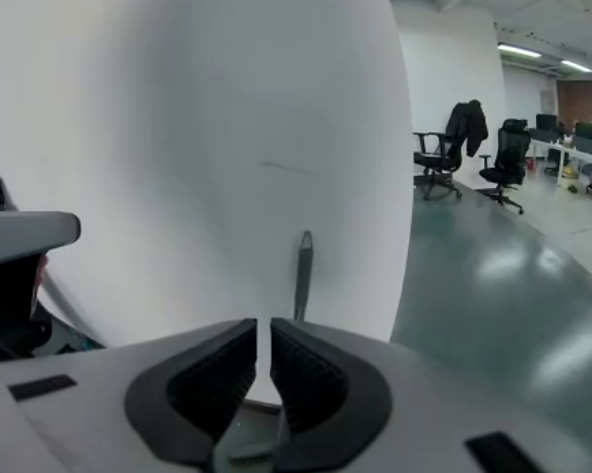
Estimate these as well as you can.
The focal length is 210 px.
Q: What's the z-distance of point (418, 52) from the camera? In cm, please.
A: 205 cm.
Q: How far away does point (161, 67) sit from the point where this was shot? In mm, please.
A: 185 mm.
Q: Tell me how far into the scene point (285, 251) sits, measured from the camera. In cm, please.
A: 30 cm.
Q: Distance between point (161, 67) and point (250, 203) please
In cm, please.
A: 24 cm.
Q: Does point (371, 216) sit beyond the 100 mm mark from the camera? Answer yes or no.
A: Yes.
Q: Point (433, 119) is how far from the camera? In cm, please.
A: 248 cm.
